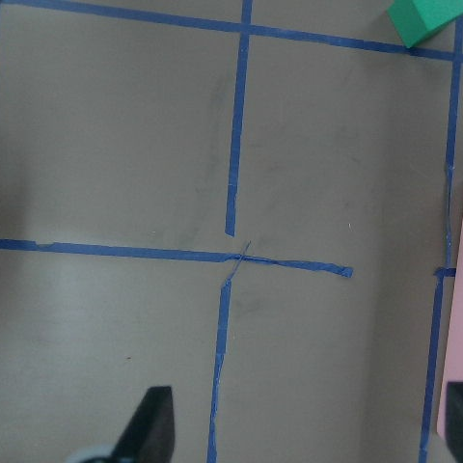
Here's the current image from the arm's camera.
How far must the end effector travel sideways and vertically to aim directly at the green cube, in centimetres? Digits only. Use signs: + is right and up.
+13.0, +23.9
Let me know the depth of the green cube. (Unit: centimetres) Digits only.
44.5
